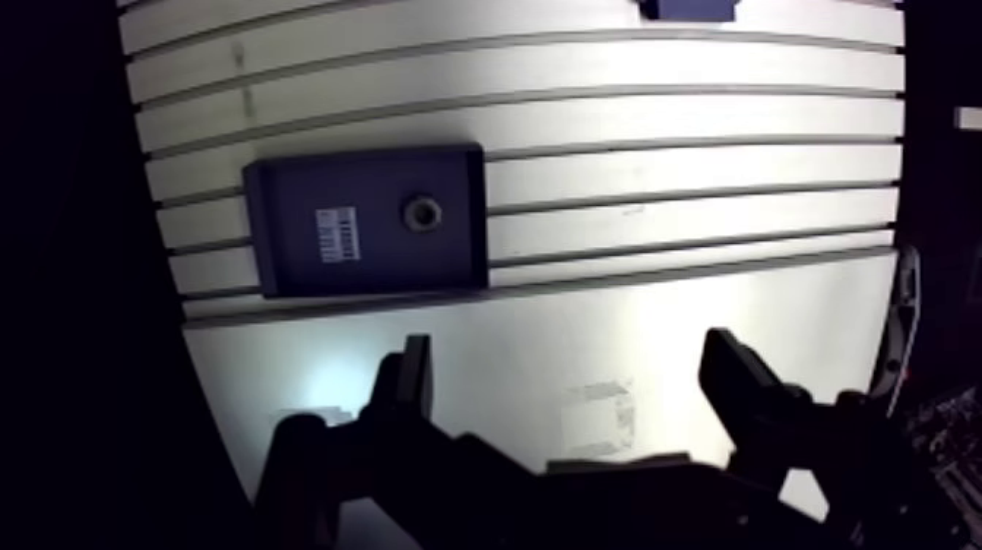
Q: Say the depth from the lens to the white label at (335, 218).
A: 49.4 cm
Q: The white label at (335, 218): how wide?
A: 3.6 cm
